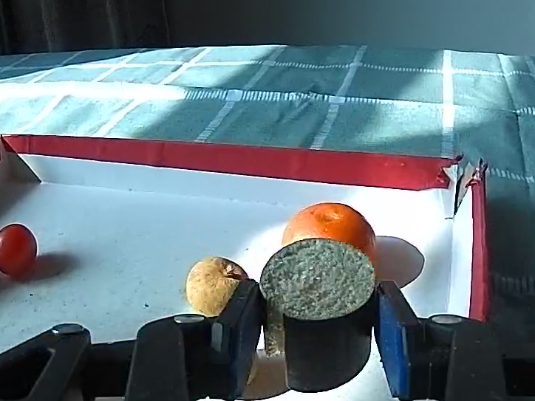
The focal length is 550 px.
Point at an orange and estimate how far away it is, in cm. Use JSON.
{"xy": [328, 220], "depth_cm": 24.9}
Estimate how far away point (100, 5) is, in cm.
119.8
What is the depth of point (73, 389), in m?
0.07
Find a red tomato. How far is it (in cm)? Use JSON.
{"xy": [12, 249], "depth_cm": 25.5}
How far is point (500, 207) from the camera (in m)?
0.31
